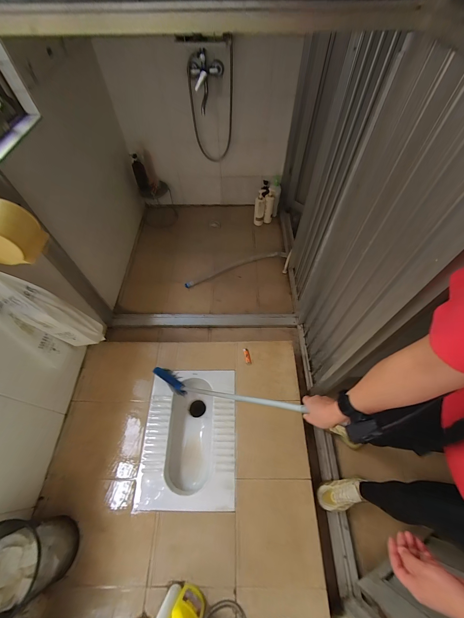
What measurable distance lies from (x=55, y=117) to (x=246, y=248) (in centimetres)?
131.1

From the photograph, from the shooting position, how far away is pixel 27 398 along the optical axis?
861 millimetres

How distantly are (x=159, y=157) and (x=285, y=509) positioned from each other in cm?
201.7

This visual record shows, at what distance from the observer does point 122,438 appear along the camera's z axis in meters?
1.045

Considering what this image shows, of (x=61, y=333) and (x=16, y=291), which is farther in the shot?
(x=61, y=333)

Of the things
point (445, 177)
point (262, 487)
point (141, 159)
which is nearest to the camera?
point (445, 177)

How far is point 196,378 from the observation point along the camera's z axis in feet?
3.833

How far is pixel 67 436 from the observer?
1027 mm

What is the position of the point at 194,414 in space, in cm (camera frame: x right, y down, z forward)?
(-18.5, 51.4, 121.4)

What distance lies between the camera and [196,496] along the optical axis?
92.5 centimetres

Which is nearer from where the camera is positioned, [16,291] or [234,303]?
[16,291]

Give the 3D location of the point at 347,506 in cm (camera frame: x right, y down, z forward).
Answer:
(42.8, 73.3, 92.6)

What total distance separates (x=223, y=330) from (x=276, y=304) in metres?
0.408

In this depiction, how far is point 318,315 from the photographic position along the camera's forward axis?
3.750ft

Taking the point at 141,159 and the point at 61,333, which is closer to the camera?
the point at 61,333

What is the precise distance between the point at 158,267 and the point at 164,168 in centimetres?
71.7

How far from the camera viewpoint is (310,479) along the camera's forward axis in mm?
952

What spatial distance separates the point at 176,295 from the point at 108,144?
3.331ft

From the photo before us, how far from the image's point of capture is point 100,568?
822 millimetres

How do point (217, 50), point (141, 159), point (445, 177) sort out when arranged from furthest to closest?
point (141, 159) → point (217, 50) → point (445, 177)

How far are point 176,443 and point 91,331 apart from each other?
24.67 inches

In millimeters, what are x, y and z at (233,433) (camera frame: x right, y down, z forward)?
(5, 524, 1044)

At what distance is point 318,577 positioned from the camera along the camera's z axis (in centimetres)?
81.4
